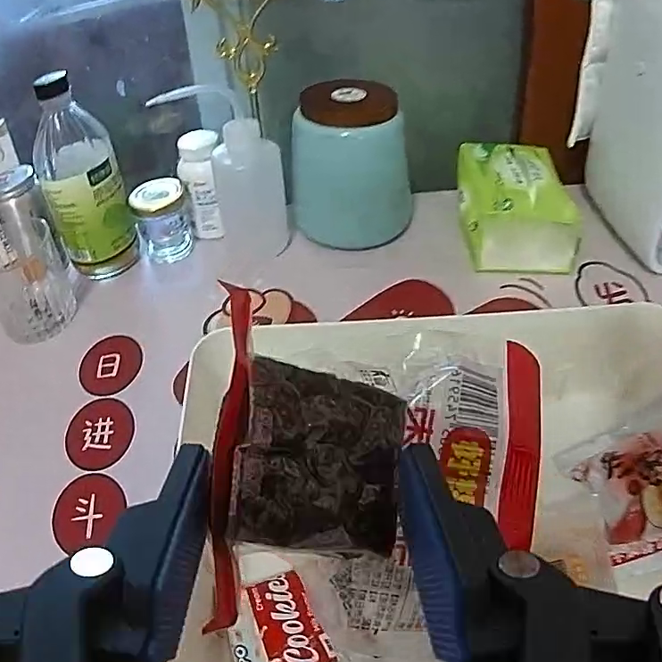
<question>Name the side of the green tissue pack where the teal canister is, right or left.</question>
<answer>left</answer>
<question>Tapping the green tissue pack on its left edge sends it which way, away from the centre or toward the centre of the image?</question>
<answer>away from the centre</answer>
